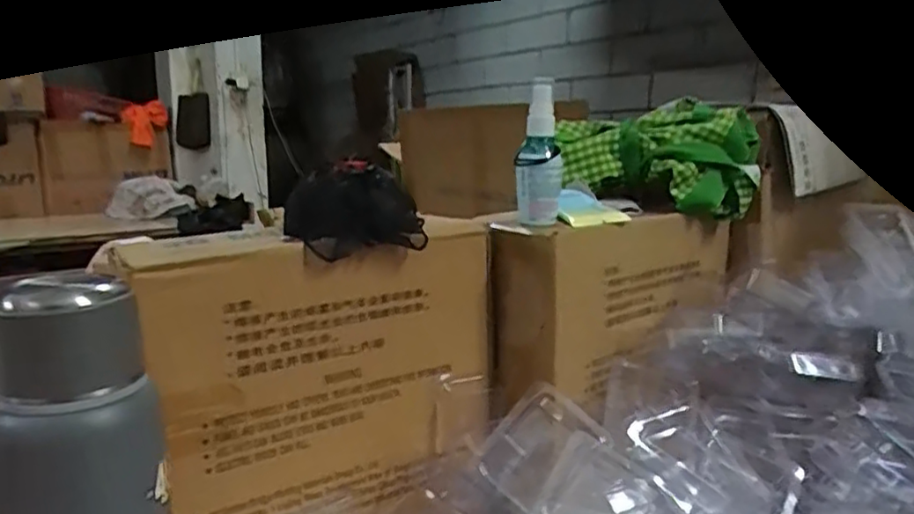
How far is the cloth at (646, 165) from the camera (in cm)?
67.0
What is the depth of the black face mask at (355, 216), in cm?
48.9
